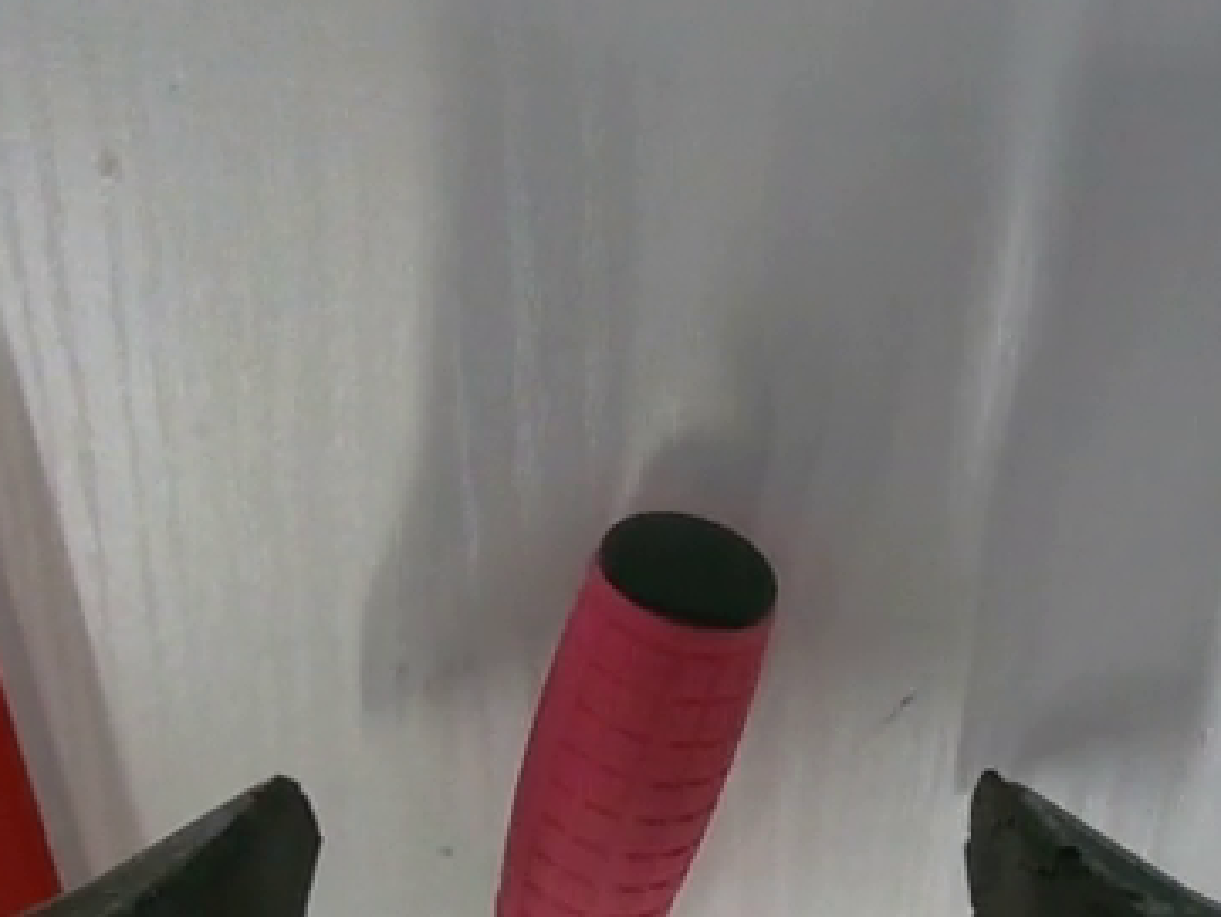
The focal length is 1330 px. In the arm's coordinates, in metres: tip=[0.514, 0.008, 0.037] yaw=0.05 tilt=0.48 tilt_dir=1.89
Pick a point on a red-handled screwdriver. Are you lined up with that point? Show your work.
Red-handled screwdriver: pixel (647, 688)
Going straight down, the gripper lands at: (639, 810)
Error right in the picture: about 0.002 m
Error up in the picture: about 0.020 m
Picture right, in the arm's axes = (cos(yaw), sin(yaw)) = (cos(0.05), sin(0.05)) = (0.999, 0.050)
Picture up, in the arm's axes = (-sin(yaw), cos(yaw)) = (-0.050, 0.999)
Move = error right * picture right + error up * picture up = 0.002 * (0.999, 0.050) + 0.020 * (-0.050, 0.999) = (0.001, 0.020) m
Target = tip + move = (0.514, 0.008) + (0.001, 0.020) = (0.515, 0.028) m
Distance to move = sqrt(0.001^2 + 0.020^2) = 0.02002 m
Lined up (within 0.02 m)? 0.02002 >= 0.02, so no
